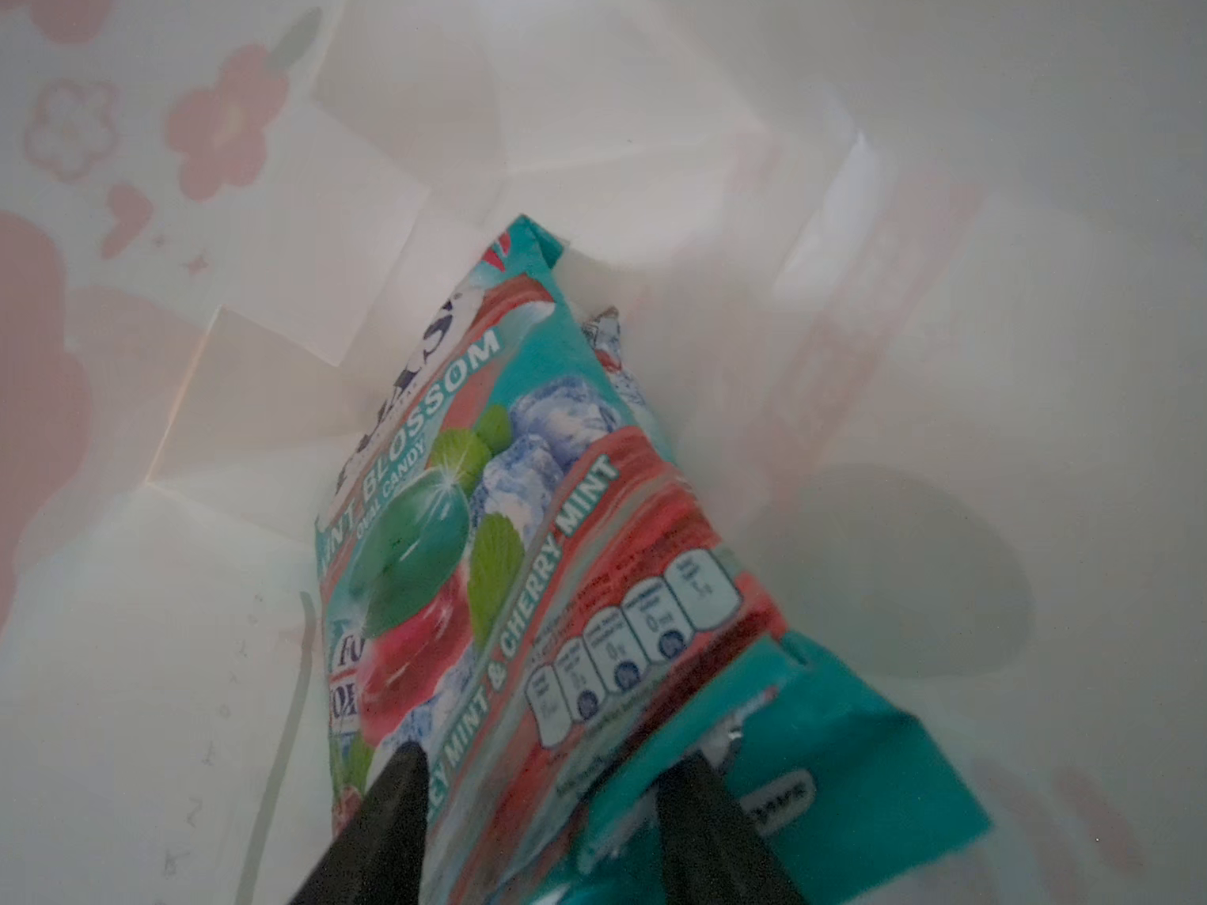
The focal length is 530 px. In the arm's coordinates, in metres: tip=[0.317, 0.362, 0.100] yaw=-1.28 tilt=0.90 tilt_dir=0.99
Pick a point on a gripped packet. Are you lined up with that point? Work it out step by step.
Gripped packet: at (551, 630)
Going straight down, the gripper lands at: (548, 766)
Gap right in the image ≈ -0.004 m
Gap up in the image ≈ 0.021 m
Image right, in the arm's axes = (cos(yaw), sin(yaw)) = (cos(-1.28), sin(-1.28)) = (0.287, -0.958)
Image up, in the arm's axes = (-sin(yaw), cos(yaw)) = (0.958, 0.287)
Move = gap right × image right + gap up × image up = -0.004 × (0.287, -0.958) + 0.021 × (0.958, 0.287) = (0.019, 0.010) m
Target = tip + move = (0.317, 0.362) + (0.019, 0.010) = (0.336, 0.372) m
Length of the move = √(0.019² + 0.010²) = 0.021 m
Lined up (within 0.02 m)? 0.021 ≥ 0.02, so no
